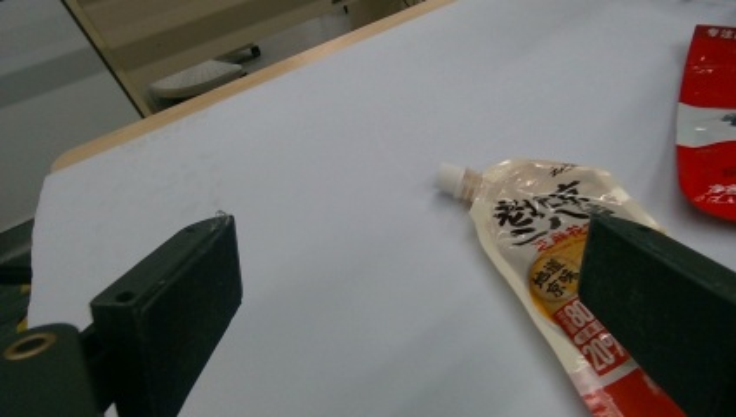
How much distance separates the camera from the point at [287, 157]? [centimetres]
about 30.7 centimetres
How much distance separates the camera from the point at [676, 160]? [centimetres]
about 22.1 centimetres
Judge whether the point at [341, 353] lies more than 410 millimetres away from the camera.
no
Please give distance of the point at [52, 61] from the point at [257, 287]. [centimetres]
about 127.6 centimetres
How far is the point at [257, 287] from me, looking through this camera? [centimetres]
about 22.0 centimetres
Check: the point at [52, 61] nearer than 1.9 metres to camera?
yes
